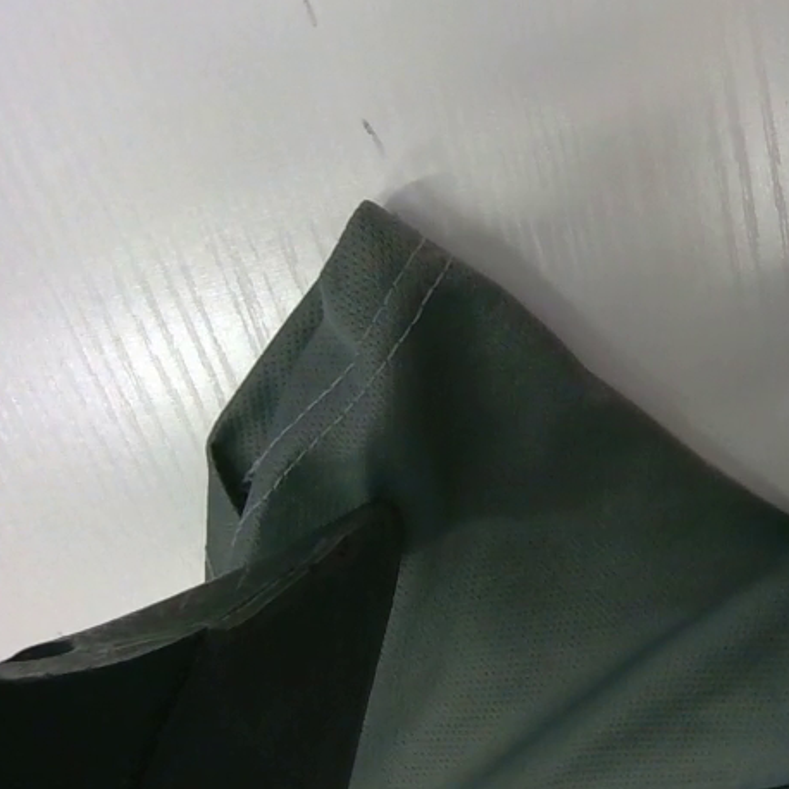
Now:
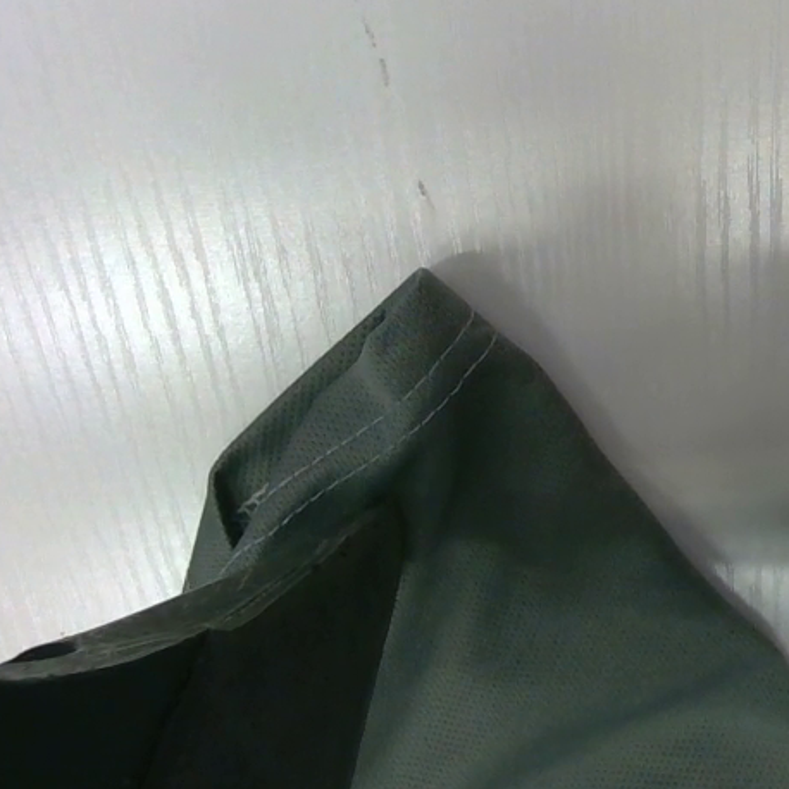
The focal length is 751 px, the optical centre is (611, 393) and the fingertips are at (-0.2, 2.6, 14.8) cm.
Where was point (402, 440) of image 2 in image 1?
[371, 382]
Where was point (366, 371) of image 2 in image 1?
[333, 319]
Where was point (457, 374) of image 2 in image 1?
[415, 301]
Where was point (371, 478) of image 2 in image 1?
[354, 434]
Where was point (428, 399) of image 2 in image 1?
[390, 333]
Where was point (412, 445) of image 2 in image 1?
[383, 387]
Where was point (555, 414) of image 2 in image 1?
[529, 333]
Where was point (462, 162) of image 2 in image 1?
[401, 91]
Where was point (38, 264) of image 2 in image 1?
[43, 306]
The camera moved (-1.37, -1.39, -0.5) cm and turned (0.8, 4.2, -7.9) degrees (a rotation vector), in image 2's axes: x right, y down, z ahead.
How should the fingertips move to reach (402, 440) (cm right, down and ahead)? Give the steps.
Match in image 1: (371, 382)
Lens distortion: small
Without the rotation = (371, 382) rotated by (-0.8, -4.2, 7.9) degrees = (312, 355)
Parallax in x = 312 - 402 = -90 px
Pixels from centre = 312 - 611 = -299 px
Depth = (focal length * move right - pixels from centre * move ahead) / parallax = (751 * (-1.37) - (-299) * (-0.5)) / (-90) = (-1028.87 - 149.5) / (-90) = -1178.37 / (-90) = 13.1 cm
Right of the camera = (x - centre x) * depth / focal length = (402 - 611) * 13.1 / 751 = -3.6 cm
Down from the camera = (y - centre y) * depth / focal length = (440 - 393) * 13.1 / 751 = 0.8 cm
Offset = (right, down, depth) - fingertips = (-3.6, 0.8, 13.1) - (-0.2, 2.6, 14.8) = (-3.4, -1.8, -1.7) cm
Between the fingers? no
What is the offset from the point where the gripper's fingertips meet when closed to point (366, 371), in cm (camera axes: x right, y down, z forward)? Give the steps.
Match in image 1: (333, 319)
Lens distortion: small
Without the rotation = (333, 319) rotated by (-0.8, -4.2, 7.9) degrees = (282, 285)
Parallax in y = 285 - 371 = -86 px
Pixels from centre = 285 - 393 = -108 px
Depth = (focal length * move down - pixels from centre * move ahead) / parallax = (751 * (-1.39) - (-108) * (-0.5)) / (-86) = (-1043.89 - 54) / (-86) = -1097.89 / (-86) = 12.8 cm
Right of the camera = (x - centre x) * depth / focal length = (366 - 611) * 12.8 / 751 = -4.2 cm
Down from the camera = (y - centre y) * depth / focal length = (371 - 393) * 12.8 / 751 = -0.4 cm
Offset = (right, down, depth) - fingertips = (-4.2, -0.4, 12.8) - (-0.2, 2.6, 14.8) = (-4.0, -3.0, -2.0) cm
Between the fingers? no
